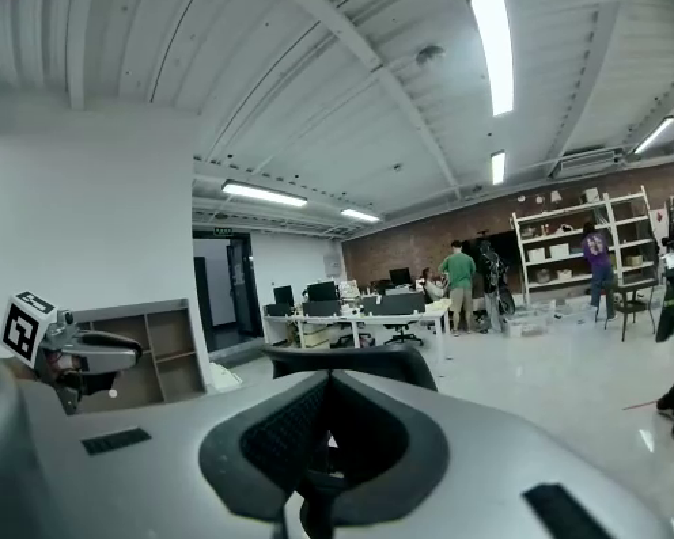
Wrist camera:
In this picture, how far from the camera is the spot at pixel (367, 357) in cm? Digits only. 31
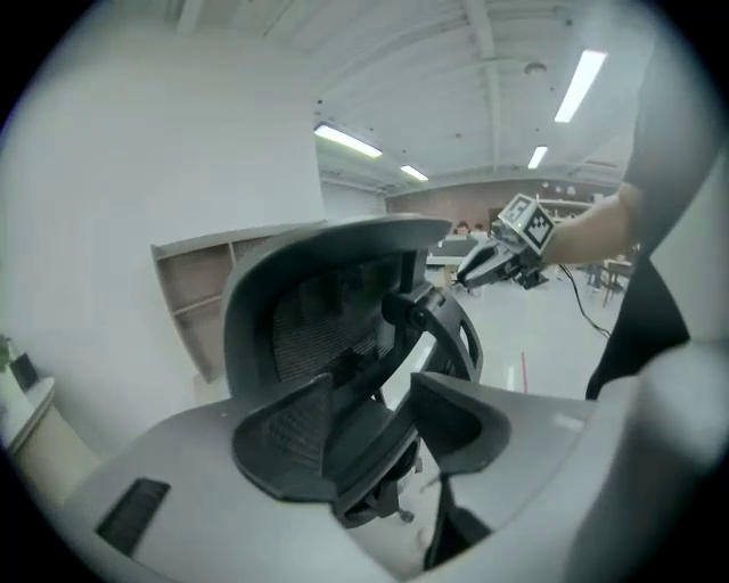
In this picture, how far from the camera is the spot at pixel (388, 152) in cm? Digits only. 293
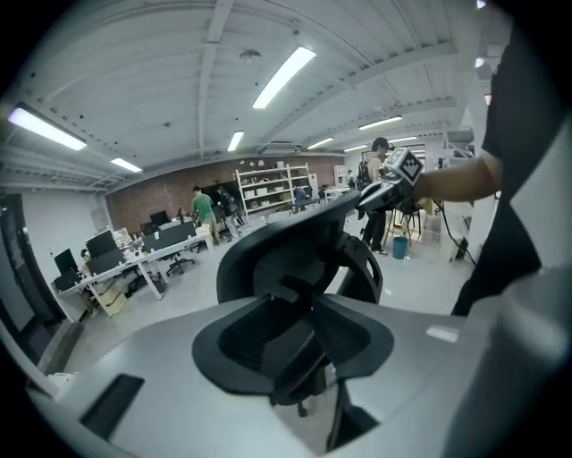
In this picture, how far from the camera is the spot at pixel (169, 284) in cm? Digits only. 201
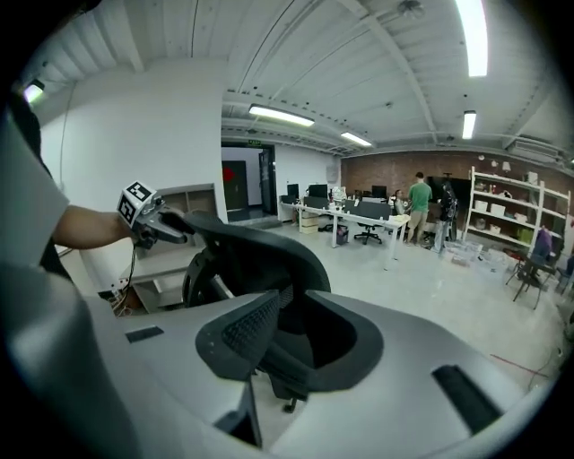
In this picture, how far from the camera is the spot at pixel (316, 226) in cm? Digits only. 392
